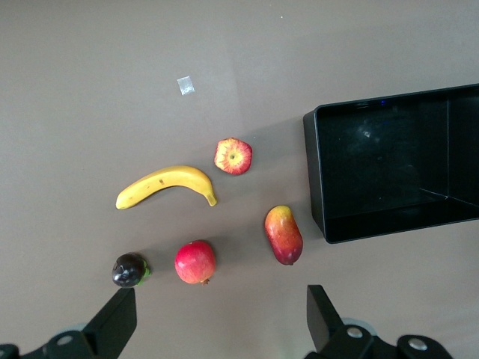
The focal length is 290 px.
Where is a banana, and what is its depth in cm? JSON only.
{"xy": [165, 185], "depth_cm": 53.2}
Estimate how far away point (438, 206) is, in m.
0.591
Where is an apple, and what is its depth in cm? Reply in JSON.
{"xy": [233, 155], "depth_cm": 50.5}
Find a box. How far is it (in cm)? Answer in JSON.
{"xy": [313, 180], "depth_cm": 54.6}
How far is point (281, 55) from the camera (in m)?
0.538
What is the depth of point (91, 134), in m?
0.539
